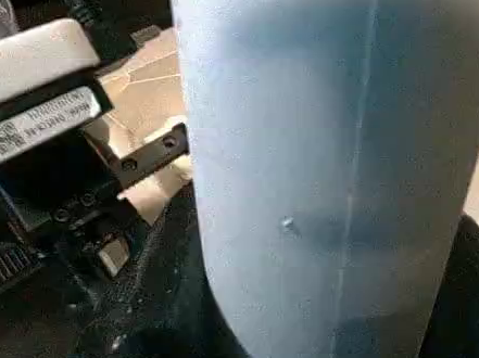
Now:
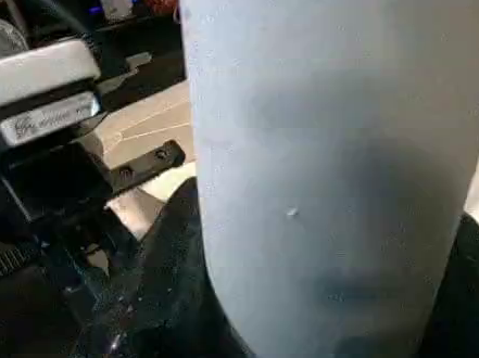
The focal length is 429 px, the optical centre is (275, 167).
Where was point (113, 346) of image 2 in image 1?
on the gripper
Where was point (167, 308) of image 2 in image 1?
on the gripper
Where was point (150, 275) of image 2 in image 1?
on the gripper
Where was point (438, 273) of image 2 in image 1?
on the gripper
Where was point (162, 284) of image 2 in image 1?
on the gripper
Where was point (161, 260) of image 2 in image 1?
on the gripper
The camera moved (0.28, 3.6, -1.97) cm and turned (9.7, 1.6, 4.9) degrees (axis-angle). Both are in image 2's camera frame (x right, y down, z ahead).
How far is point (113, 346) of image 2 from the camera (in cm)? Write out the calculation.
Match in image 1: it moves with the camera, so can't triangulate
Depth ≈ 5.4 cm
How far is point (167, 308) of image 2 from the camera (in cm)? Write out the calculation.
Match in image 1: it moves with the camera, so can't triangulate
Depth ≈ 6.0 cm
